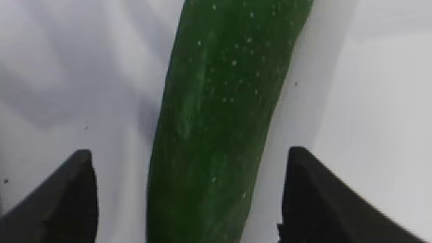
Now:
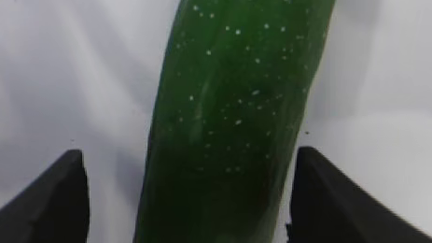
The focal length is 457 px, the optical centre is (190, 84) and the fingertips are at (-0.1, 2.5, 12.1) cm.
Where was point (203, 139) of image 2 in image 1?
[206, 75]
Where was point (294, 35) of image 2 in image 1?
out of view
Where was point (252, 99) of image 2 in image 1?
[246, 45]
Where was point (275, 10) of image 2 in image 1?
out of view
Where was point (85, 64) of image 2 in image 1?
[116, 22]
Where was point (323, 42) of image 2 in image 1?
[309, 3]
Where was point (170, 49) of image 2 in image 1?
[183, 4]
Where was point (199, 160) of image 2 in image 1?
[202, 91]
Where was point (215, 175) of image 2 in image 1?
[213, 104]
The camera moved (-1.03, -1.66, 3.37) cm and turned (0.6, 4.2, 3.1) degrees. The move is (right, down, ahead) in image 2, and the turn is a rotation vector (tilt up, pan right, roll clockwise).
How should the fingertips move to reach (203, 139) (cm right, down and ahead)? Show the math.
Match in image 1: (206, 75)
Lens distortion: small
With the camera's turn undone = (206, 75) rotated by (-0.6, -4.2, -3.1) degrees = (172, 80)
Parallax in y = 80 - 139 = -59 px
Pixels from centre = 80 - 84 = -4 px
Depth = (focal length · move down - pixels from centre · move ahead) / parallax = (457 · (-1.66) - (-4) · 3.37) / (-59) = (-758.62 - (-13.48)) / (-59) = -745.14 / (-59) = 12.6 cm
Right of the camera = (x - centre x) · depth / focal length = (203 - 190) · 12.6 / 457 = 0.4 cm
Down from the camera = (y - centre y) · depth / focal length = (139 - 84) · 12.6 / 457 = 1.5 cm
Offset = (right, down, depth) - fingertips = (0.4, 1.5, 12.6) - (-0.1, 2.5, 12.1) = (0.5, -1.0, 0.5) cm
Would the fingertips close on that exact spot? maybe
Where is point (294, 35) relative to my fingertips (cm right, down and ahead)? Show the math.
Match in image 1: out of view, so can't triangulate
Depth ≈ 12.6 cm
Right of the camera = (x - centre x) · depth / focal length = (294 - 190) · 12.6 / 457 = 2.9 cm
Down from the camera = (y - centre y) · depth / focal length = (35 - 84) · 12.6 / 457 = -1.4 cm
Offset = (right, down, depth) - fingertips = (2.9, -1.4, 12.6) - (-0.1, 2.5, 12.1) = (3.0, -3.9, 0.5) cm
Would the fingertips close on that exact spot? no
